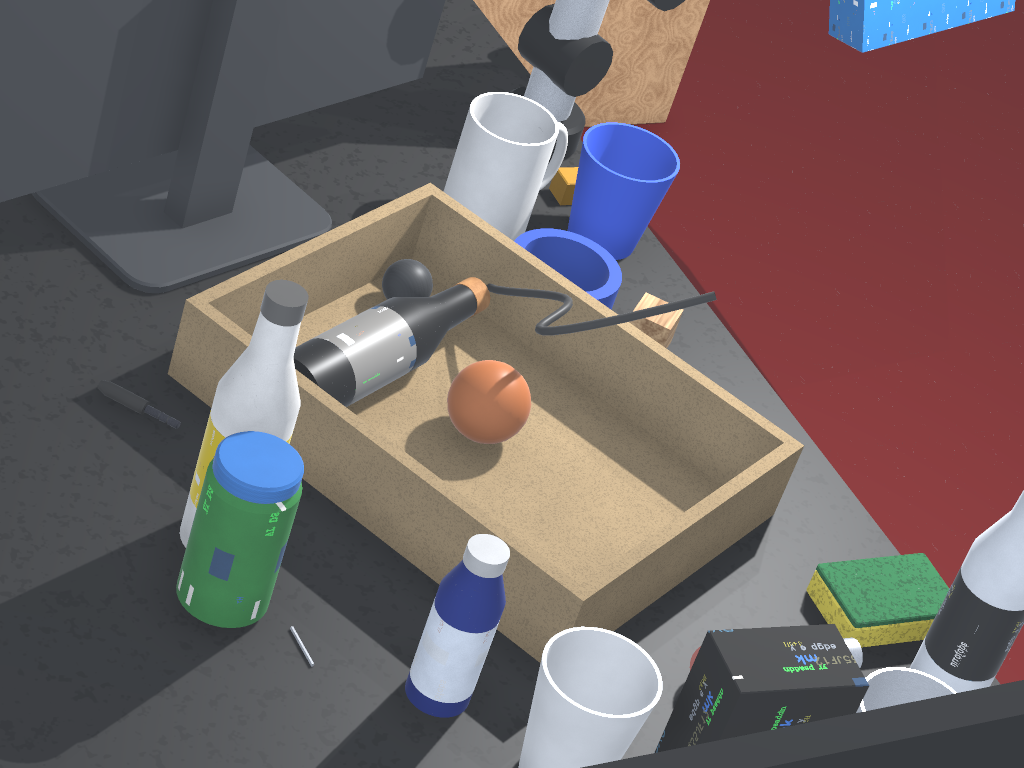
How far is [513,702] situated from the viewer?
1913 mm

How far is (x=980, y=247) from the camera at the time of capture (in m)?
3.939

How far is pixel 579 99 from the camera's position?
3852mm

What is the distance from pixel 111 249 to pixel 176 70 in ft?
0.520

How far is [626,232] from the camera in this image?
2.358 meters

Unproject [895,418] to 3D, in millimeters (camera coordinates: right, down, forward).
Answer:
(509, 46, 3544)

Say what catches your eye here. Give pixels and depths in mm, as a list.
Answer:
- sponge (879, 597): 2068 mm
- jar (240, 529): 1827 mm

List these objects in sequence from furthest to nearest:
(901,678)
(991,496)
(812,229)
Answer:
1. (812,229)
2. (991,496)
3. (901,678)

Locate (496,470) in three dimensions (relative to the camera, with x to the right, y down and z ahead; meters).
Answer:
(-0.012, 0.068, 2.105)

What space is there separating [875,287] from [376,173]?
1530mm

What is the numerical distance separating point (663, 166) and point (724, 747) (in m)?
1.221

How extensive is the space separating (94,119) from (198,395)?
234mm

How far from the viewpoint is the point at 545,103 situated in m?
2.456

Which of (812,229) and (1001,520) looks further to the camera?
(812,229)

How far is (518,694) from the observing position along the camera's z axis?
1.920 meters

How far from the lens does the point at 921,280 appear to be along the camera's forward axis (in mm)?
3825

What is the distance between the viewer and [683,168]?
3886 millimetres

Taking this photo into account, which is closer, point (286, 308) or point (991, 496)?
point (286, 308)
